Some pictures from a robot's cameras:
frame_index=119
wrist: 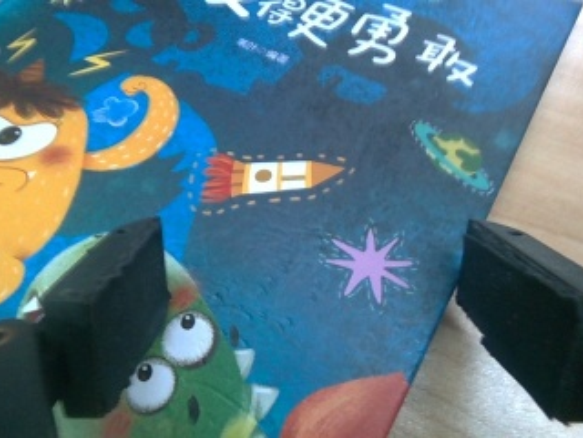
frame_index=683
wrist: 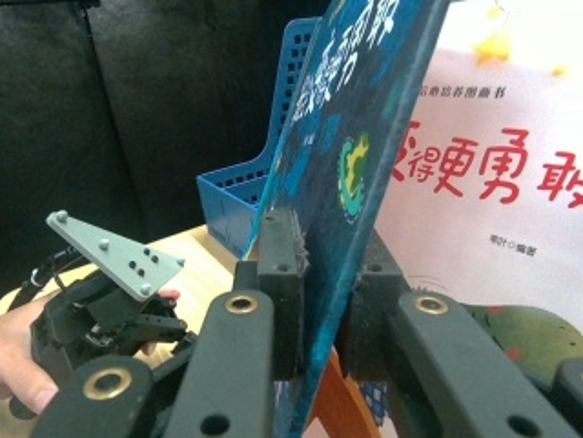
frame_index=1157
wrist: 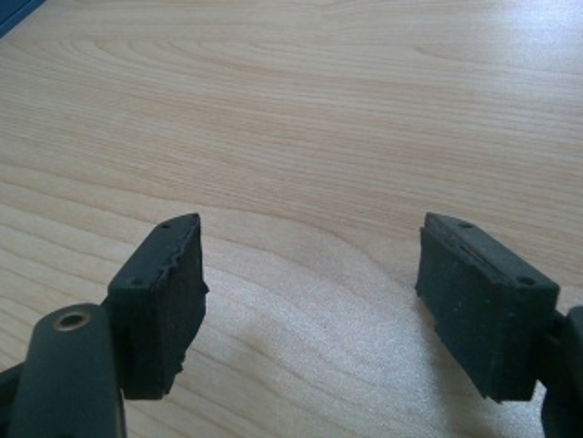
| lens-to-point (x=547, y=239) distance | 0.11 m |
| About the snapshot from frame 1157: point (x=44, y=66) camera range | 0.25 m |
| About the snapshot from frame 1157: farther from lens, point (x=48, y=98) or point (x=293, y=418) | point (x=48, y=98) |
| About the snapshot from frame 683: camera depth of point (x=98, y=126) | 1.14 m |
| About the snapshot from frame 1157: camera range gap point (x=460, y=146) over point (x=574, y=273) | 0.03 m |
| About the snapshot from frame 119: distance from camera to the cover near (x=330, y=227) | 0.11 m |
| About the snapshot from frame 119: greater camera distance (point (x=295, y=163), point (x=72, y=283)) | point (x=295, y=163) |
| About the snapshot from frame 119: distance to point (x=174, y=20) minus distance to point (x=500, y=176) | 0.04 m |
